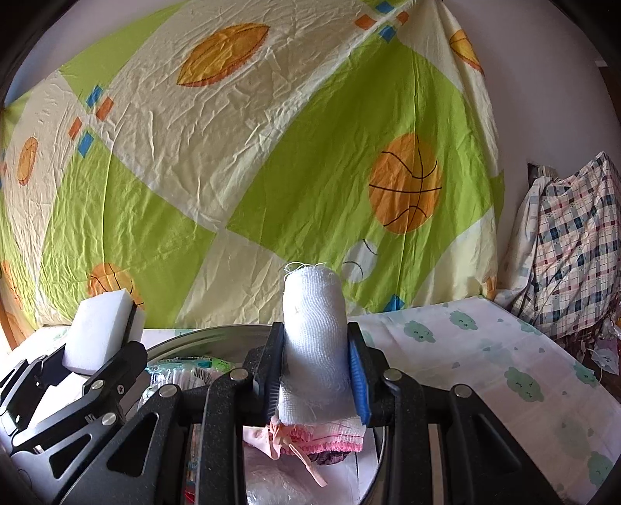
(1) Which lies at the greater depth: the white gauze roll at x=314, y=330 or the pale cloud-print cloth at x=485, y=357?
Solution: The pale cloud-print cloth.
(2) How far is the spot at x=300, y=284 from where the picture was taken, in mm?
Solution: 118 mm.
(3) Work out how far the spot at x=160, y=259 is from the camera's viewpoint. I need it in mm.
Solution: 324 mm.
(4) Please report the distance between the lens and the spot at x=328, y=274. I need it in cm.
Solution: 12.1 cm.
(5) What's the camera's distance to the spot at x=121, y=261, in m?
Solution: 0.308 m.
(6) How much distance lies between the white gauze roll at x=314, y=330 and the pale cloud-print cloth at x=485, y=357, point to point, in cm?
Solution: 28.5 cm.
